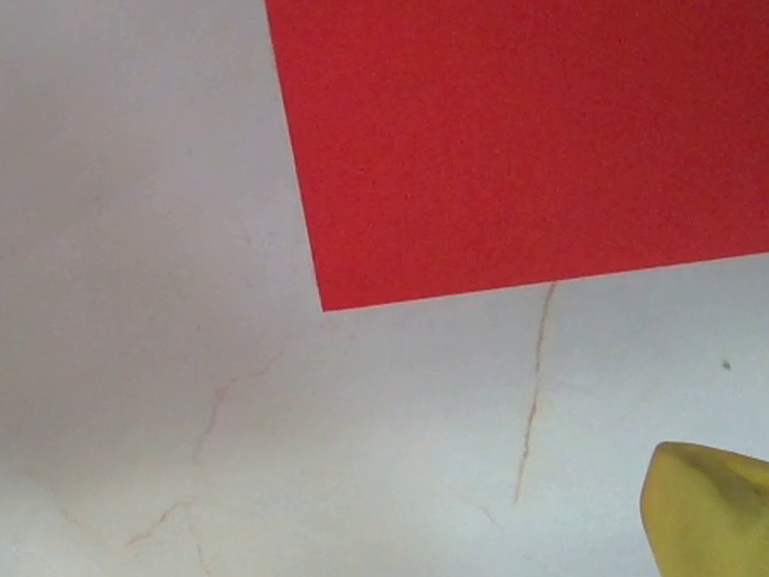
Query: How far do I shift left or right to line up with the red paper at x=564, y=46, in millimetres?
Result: 63 millimetres to the right
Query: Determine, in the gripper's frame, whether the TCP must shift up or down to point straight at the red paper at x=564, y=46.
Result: up
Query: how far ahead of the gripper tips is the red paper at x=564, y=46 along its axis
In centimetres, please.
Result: 10.3 centimetres
